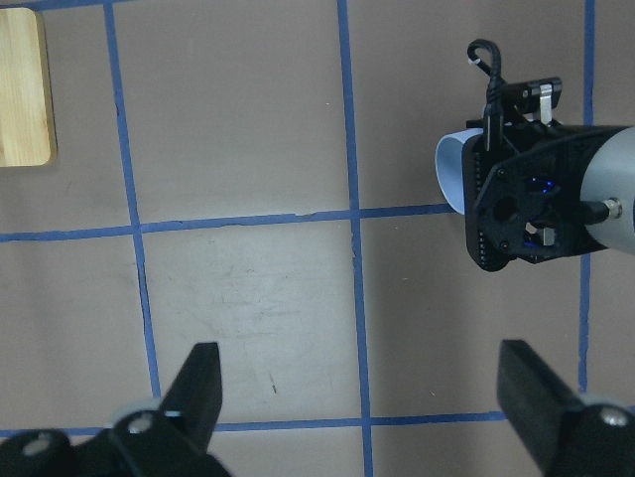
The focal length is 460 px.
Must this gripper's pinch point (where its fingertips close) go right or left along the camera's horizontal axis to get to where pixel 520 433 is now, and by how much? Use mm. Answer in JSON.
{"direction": "right", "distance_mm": 42}

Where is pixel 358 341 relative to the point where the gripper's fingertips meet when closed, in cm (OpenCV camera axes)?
(2.5, 7.6, 35.1)

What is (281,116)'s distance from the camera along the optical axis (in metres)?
0.477

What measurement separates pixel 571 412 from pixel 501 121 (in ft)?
0.744

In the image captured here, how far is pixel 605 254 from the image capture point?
0.482 metres

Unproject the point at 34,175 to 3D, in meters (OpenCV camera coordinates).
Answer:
(-0.315, -0.066, 0.499)

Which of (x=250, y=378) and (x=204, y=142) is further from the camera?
(x=250, y=378)

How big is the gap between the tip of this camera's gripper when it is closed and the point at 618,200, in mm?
167

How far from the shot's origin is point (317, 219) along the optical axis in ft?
1.612

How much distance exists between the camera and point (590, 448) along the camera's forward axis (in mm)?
87

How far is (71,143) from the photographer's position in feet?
1.614

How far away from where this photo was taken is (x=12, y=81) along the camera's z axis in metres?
0.477

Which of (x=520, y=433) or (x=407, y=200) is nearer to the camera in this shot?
(x=520, y=433)

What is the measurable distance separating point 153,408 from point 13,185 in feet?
1.632

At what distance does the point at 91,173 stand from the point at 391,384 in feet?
1.306

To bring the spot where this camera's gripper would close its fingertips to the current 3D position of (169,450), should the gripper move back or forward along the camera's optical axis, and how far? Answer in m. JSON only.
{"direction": "back", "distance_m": 0.071}

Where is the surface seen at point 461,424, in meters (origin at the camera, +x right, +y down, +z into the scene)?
(0.153, 0.210, 0.519)

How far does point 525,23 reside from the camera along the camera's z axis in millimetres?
452

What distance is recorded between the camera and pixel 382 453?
529mm

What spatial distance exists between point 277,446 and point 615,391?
38.1 cm

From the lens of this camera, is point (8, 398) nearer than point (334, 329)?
No

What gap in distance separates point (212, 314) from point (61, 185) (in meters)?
0.214

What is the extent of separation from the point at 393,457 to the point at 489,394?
0.430 feet

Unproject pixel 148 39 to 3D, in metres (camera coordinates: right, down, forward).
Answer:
(-0.181, -0.201, 0.472)

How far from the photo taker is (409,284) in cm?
49.7

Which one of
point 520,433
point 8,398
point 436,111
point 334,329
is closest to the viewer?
point 520,433

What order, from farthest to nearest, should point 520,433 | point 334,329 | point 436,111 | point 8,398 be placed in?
point 8,398 → point 334,329 → point 436,111 → point 520,433
